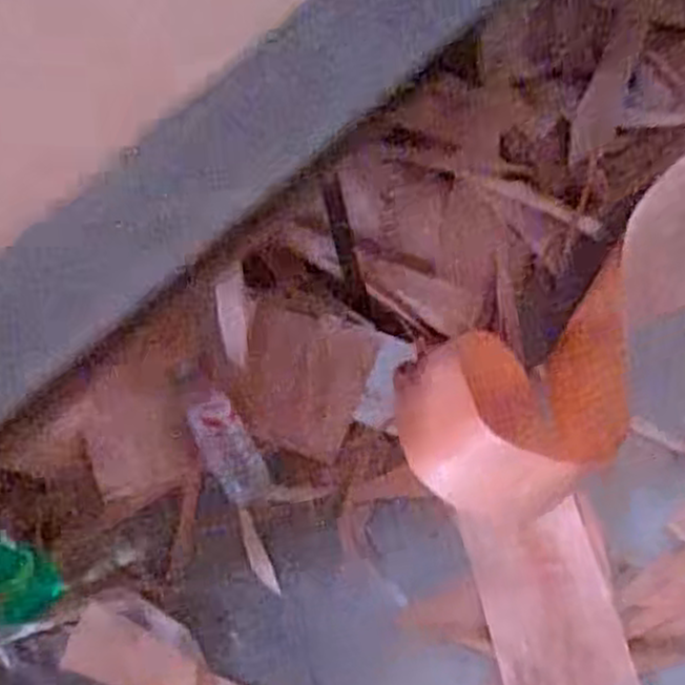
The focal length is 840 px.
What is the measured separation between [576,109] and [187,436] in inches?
29.12

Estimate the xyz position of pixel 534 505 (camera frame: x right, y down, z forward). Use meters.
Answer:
(0.247, 0.210, 1.063)

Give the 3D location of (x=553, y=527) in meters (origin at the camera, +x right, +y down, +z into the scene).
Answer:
(0.274, 0.241, 1.071)

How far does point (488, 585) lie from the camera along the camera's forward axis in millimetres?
1115

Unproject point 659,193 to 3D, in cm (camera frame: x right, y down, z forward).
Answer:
(48.1, -22.6, 125.7)

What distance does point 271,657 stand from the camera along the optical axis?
3.670ft

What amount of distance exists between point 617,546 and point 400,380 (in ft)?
1.281

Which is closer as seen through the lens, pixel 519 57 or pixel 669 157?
pixel 519 57

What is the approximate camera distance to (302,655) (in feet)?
3.674

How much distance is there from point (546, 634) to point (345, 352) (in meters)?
0.474

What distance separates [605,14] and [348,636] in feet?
3.004

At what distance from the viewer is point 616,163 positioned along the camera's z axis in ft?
4.249

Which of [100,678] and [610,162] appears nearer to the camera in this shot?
[100,678]

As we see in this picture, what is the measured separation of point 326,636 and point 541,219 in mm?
706

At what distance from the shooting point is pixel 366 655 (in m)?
1.104

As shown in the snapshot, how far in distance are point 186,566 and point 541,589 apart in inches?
19.07

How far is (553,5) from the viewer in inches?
44.07

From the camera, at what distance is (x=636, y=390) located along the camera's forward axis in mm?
1216

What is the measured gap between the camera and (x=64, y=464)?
117.2cm

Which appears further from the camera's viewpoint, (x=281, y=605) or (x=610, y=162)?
(x=610, y=162)

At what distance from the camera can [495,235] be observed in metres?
1.255
